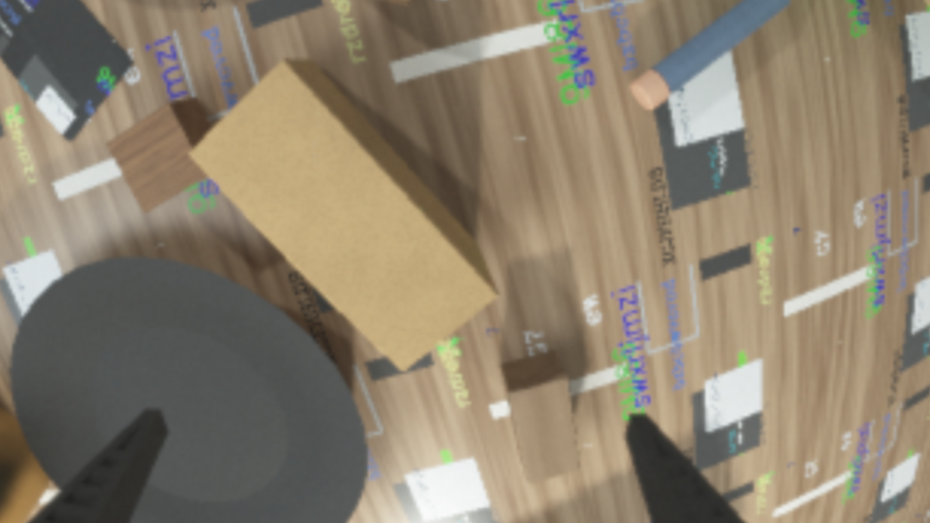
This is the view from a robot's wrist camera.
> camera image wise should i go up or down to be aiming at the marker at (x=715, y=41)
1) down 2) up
2
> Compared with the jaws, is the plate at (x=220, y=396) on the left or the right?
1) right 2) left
2
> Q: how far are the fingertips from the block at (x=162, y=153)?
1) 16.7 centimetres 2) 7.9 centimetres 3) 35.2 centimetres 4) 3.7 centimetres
1
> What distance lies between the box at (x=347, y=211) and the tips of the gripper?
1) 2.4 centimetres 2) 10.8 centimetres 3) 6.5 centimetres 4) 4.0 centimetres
2
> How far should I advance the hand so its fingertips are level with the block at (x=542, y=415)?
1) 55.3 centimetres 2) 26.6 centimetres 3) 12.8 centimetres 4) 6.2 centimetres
3
